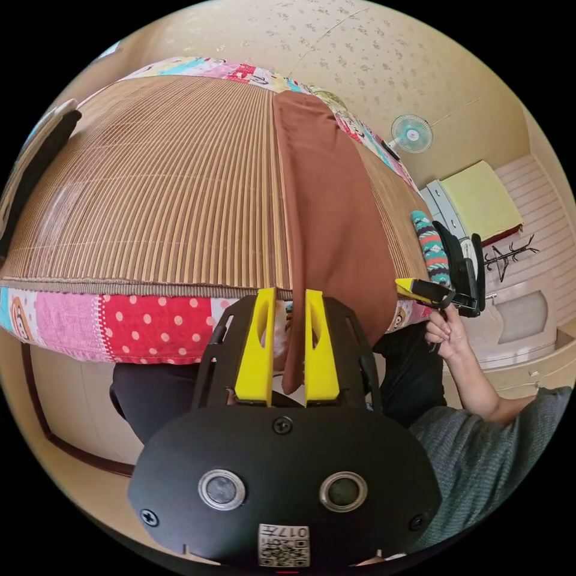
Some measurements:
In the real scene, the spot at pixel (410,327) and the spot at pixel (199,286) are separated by 74.4 cm, point to point.
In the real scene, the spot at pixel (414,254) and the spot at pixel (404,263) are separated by 15.5 cm, point to point.
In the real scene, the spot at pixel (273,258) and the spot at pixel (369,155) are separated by 94.4 cm, point to point.
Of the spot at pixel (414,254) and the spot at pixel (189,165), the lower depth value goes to the spot at pixel (189,165).
